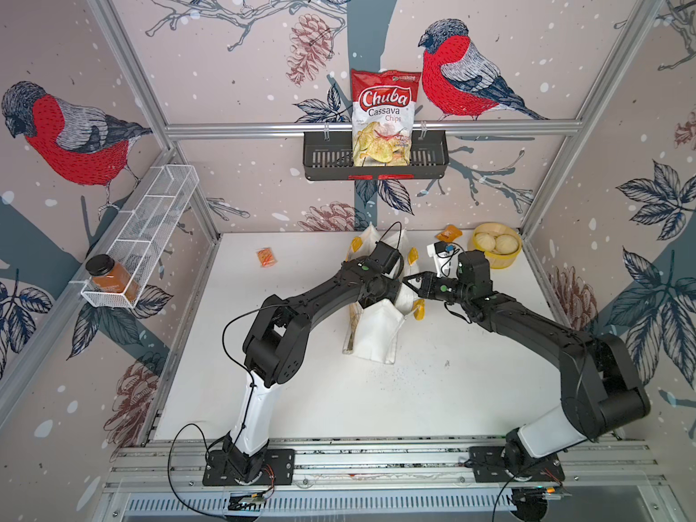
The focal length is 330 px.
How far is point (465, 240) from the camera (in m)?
1.196
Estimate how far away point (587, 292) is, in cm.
96.4
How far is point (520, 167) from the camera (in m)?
1.099
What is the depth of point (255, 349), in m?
0.560
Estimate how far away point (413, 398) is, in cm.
85.6
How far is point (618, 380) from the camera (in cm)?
48.1
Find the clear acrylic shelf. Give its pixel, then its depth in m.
(164, 192), 0.910 m
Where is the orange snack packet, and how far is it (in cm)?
(266, 257), 113.7 cm
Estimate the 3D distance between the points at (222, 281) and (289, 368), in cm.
65.3
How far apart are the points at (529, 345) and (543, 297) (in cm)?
58.5
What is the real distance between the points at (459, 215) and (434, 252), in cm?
48.9
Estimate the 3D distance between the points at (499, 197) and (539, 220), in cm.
17.0
